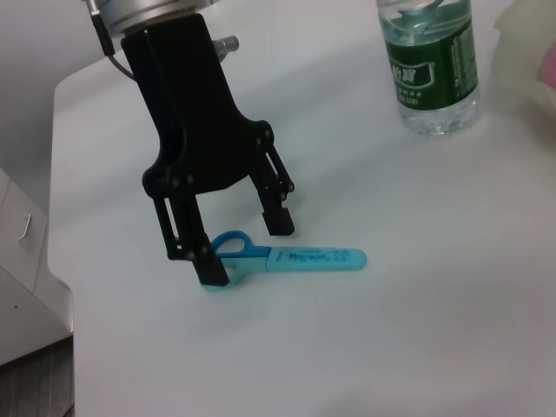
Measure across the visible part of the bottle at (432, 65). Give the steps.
Real size ≈ 5.6 cm
Edges: (391, 69), (475, 61)
Size in pixels = sqrt((475 - 391)^2 + (69 - 61)^2) = 84 px
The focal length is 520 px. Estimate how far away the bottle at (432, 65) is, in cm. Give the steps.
Distance from the camera = focal length * real size / size in pixels = 520 * 5.6 / 84 = 34.7 cm
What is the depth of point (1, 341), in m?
1.350
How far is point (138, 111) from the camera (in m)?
0.596
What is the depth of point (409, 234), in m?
0.344
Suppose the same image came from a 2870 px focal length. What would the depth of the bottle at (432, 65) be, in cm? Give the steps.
Distance from the camera = focal length * real size / size in pixels = 2870 * 5.6 / 84 = 191.3 cm
